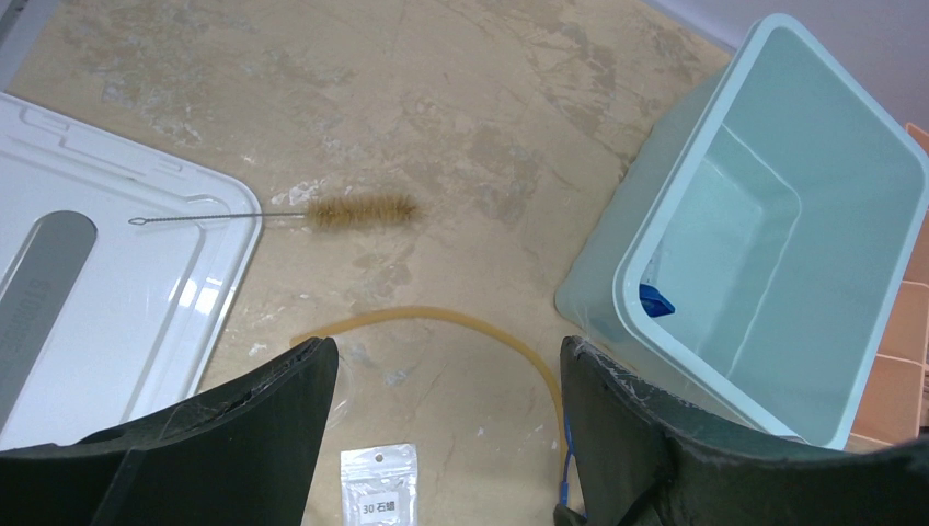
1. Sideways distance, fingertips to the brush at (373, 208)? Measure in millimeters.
left: 72 millimetres
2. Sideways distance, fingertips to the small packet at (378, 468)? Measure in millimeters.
left: 65 millimetres
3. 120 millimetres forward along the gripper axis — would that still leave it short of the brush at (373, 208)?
yes
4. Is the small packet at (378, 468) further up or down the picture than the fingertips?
down
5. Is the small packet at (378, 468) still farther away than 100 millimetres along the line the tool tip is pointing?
no
